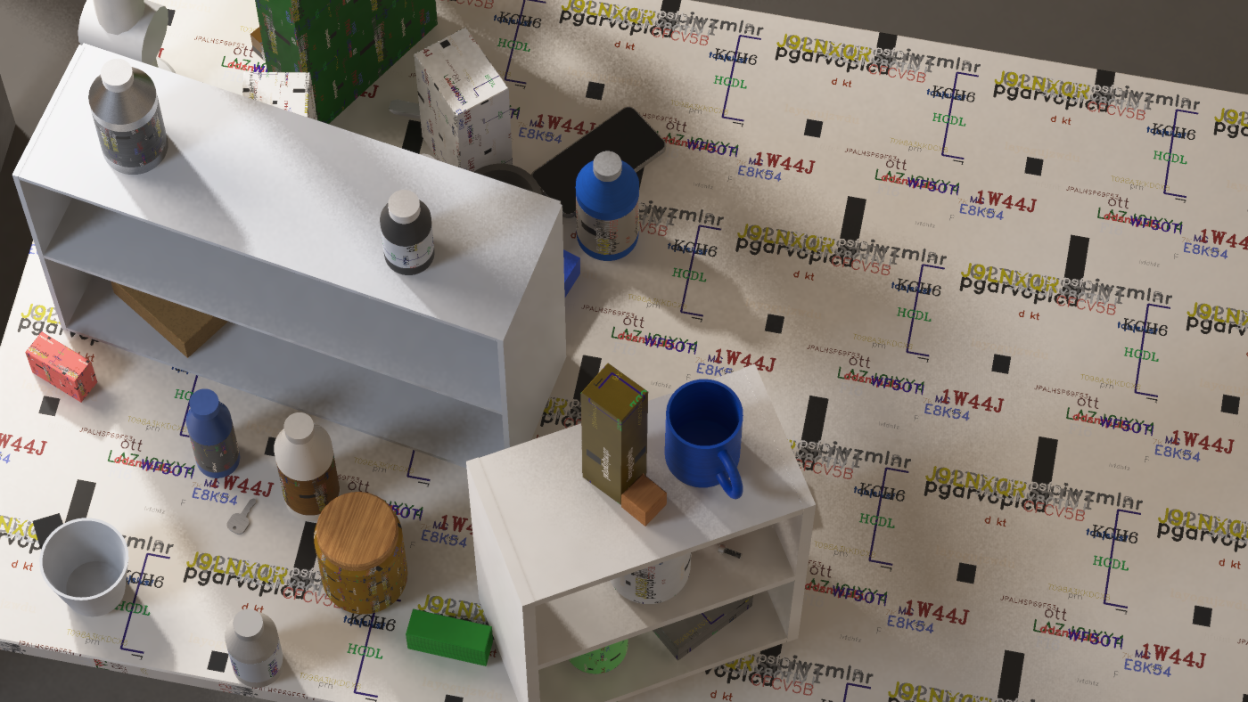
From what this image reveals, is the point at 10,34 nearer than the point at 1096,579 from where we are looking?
No

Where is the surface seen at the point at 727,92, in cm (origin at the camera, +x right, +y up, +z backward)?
(11.6, 28.8, -384.8)

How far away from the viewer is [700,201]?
3787 mm

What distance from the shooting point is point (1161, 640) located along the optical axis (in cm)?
356.3

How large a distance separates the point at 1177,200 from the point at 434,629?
955 millimetres

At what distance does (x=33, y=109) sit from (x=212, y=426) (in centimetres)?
112.2

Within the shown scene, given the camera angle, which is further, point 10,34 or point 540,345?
point 10,34

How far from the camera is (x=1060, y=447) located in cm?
365.9

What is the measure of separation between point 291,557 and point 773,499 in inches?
23.73

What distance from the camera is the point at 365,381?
368.3cm

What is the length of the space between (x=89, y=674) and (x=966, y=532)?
1.173m

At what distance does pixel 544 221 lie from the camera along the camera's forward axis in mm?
3388

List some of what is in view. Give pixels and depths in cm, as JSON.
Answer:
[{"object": "cup", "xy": [86, 565], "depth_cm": 359.2}, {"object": "box", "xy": [61, 366], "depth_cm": 364.0}]

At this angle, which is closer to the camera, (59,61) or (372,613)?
(372,613)

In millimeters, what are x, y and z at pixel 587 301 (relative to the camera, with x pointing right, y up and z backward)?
(-40, 53, -3733)

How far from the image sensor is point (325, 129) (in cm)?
343.2

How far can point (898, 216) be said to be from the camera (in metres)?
3.780

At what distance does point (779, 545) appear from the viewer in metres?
3.415
